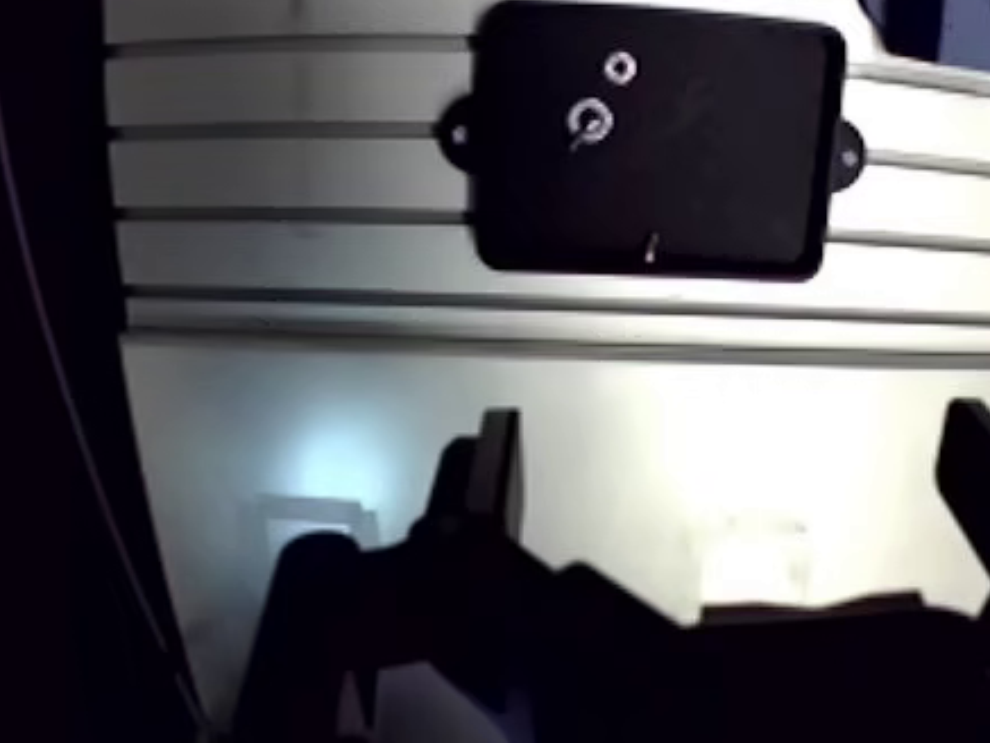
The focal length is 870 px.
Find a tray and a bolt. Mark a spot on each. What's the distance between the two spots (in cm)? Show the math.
Tray: pixel (735, 209), depth ≈ 49.1 cm
Bolt: pixel (590, 121), depth ≈ 46.7 cm
Offset across the image ≈ 9.5 cm
Depth offset = 49.1 - 46.7 = 2.4 cm
Total distance = √(offset across the image² + depth offset²) = √(9.5² + 2.4²) = 9.8 cm
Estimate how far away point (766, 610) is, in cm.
58.8
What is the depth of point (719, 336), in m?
0.528
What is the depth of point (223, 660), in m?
0.586
